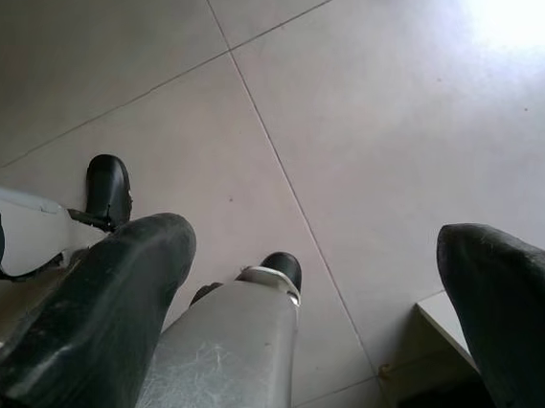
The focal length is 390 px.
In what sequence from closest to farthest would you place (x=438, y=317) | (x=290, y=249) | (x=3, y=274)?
(x=3, y=274) < (x=438, y=317) < (x=290, y=249)

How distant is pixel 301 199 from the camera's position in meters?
0.658

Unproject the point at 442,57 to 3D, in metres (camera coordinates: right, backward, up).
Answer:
(0.274, -0.629, 0.236)

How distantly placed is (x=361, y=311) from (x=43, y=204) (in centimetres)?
49.6

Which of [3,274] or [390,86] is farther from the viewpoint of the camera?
[390,86]

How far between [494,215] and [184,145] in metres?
0.527

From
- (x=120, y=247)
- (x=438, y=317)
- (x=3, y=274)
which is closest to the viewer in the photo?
(x=120, y=247)

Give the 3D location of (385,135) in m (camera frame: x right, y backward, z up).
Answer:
(0.186, -0.641, 0.113)

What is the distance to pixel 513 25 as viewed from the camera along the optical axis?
2.024 ft

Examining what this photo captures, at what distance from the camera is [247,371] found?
0.468 ft

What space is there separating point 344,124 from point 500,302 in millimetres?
598

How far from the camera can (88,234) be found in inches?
20.37

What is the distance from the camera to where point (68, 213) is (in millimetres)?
460

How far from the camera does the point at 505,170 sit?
24.54 inches

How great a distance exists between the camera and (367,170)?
2.118 feet

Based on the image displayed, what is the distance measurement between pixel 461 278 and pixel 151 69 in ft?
2.241

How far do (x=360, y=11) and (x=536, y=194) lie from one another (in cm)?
41.0

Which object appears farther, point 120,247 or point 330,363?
point 330,363

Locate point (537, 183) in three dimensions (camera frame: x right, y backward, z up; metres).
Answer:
(0.424, -0.618, 0.033)

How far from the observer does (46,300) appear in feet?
0.198

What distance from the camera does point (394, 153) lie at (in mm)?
640

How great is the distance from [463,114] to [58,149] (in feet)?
2.277
